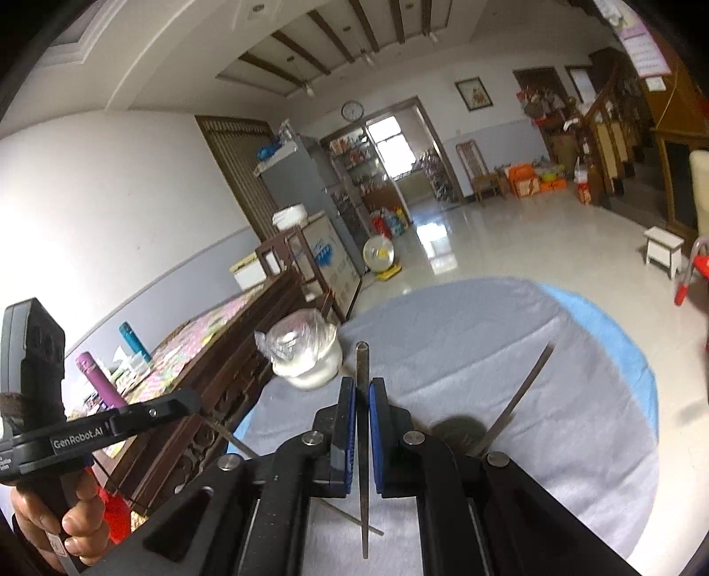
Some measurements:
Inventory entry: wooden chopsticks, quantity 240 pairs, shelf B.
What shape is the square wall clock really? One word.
Round
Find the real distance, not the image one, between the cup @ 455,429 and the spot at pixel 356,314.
212 centimeters.
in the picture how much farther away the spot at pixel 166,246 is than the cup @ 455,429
126 centimeters.
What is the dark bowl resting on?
The grey-covered table
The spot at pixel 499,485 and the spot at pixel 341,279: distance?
249 centimeters.
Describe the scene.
A black gripper holds a thin dark stick above a round table with a grey cover, where a dark bowl and a white pot also sit. Behind it is a large tiled room with a fridge, a fan, wooden chairs and a staircase. A hand is visible at the lower left, next to a black device labelled GenRobot.AI.
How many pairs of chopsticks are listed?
The entry lists 240 pairs of chopsticks.
